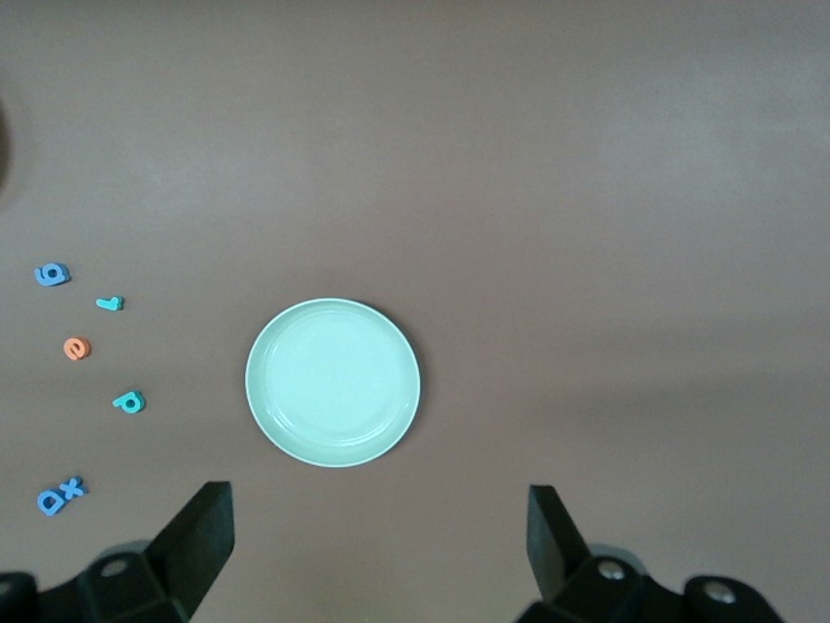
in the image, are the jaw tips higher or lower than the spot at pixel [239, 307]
Lower.
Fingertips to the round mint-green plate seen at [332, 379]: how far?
About 0.432 metres.
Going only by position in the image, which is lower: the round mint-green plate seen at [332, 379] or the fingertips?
The fingertips.
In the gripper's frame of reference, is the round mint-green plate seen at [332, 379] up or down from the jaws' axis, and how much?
0.066 metres down.
